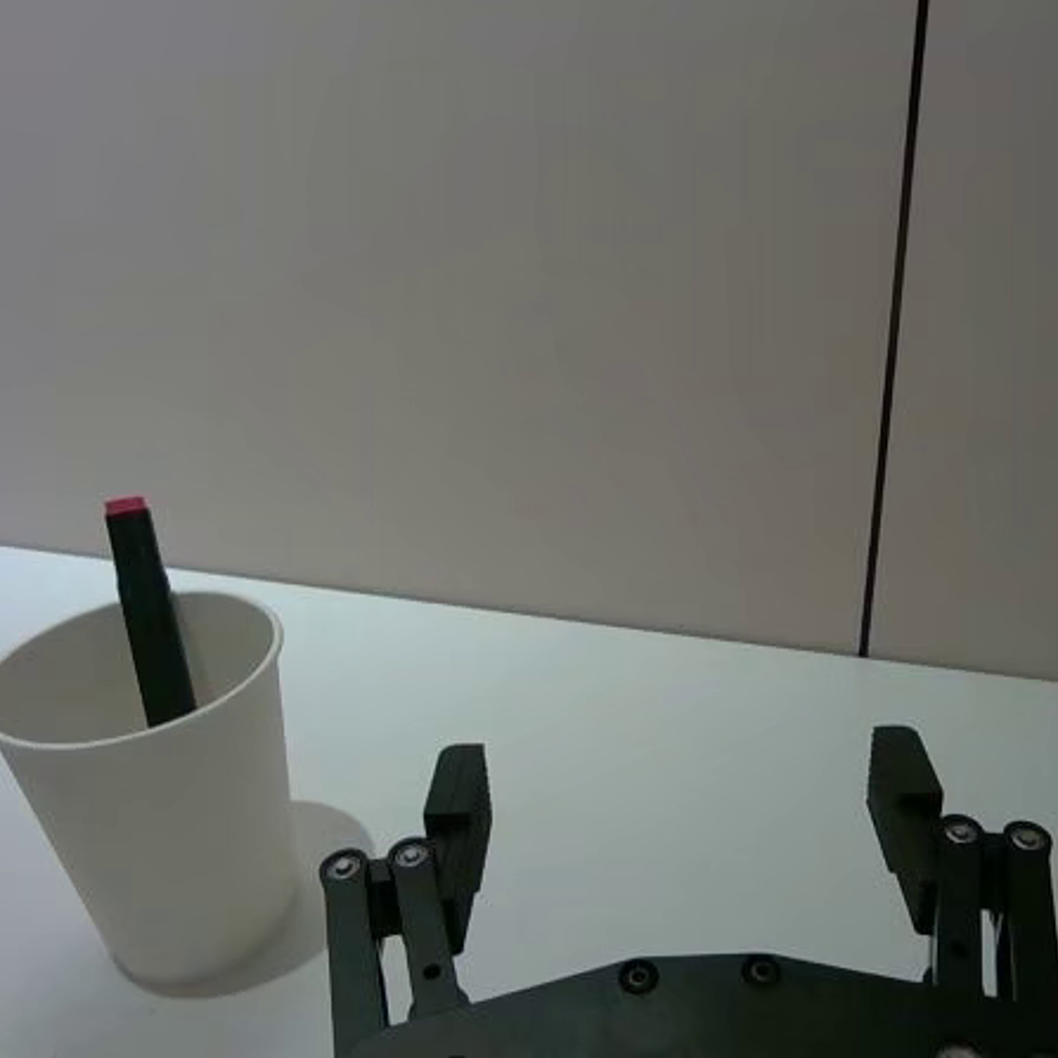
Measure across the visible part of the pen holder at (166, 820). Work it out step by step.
True size ~ 13.2 cm
Opposite edges: (90, 611), (276, 925)
Size in the image = sqrt((276 - 90)**2 + (925 - 611)**2) = 365 px
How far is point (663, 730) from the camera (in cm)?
45.9
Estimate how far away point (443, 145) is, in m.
0.453
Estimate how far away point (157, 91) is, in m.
0.472
